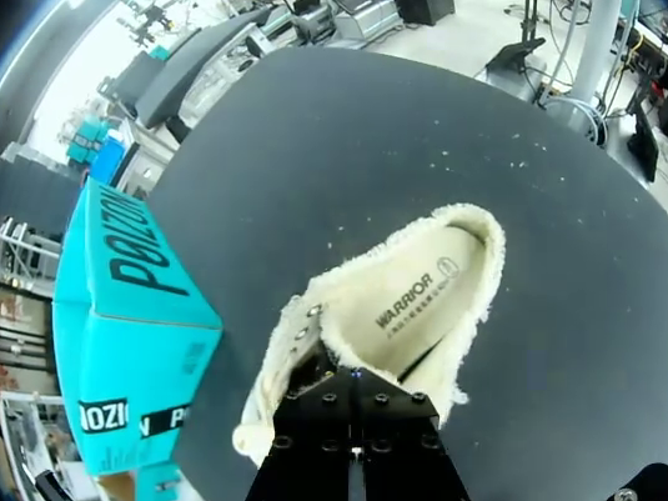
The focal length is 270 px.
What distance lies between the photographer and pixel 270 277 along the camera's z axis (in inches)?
10.23

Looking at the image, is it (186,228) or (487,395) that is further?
(186,228)

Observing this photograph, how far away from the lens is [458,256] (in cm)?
16.7

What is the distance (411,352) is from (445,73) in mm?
325

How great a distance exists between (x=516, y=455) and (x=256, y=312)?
278mm

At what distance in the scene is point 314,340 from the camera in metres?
0.15

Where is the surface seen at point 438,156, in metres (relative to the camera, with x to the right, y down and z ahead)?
(0.098, -0.092, 0.227)

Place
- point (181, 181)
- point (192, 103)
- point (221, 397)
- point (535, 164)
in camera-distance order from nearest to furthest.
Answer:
point (535, 164) < point (221, 397) < point (181, 181) < point (192, 103)

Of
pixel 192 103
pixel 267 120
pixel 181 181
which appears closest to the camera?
pixel 267 120

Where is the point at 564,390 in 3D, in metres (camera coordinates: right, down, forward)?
(0.182, 0.106, 0.125)

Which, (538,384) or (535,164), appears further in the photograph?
(535,164)

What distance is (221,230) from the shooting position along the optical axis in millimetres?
312

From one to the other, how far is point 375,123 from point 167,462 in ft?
1.88

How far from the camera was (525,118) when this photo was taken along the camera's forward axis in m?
0.20

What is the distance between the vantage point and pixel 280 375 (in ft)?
0.45

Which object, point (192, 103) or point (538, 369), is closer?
point (538, 369)

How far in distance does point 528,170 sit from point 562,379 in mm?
186

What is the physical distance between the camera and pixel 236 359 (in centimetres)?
25.0

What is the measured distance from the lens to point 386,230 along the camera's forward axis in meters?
0.23

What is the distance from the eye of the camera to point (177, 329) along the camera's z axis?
0.21 meters

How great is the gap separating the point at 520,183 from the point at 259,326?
0.28m

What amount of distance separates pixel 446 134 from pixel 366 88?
0.13 m

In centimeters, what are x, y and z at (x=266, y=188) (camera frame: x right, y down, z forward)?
(-8.0, -7.5, 30.0)
